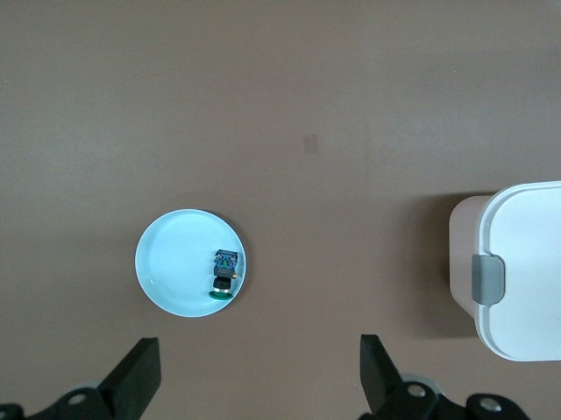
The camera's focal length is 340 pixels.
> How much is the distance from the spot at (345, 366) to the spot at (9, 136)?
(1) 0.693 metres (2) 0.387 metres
(1)
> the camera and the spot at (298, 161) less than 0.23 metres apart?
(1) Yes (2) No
(2)
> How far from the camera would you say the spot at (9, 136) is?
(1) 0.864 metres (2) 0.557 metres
(2)
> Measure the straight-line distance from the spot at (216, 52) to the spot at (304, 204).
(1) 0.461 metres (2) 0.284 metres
(2)
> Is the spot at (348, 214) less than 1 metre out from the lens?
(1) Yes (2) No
(1)
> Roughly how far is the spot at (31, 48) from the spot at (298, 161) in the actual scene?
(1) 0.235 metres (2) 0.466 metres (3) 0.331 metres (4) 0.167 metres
(2)
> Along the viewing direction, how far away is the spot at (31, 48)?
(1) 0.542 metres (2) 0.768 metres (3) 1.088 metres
(1)
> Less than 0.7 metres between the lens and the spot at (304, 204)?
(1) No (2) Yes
(2)
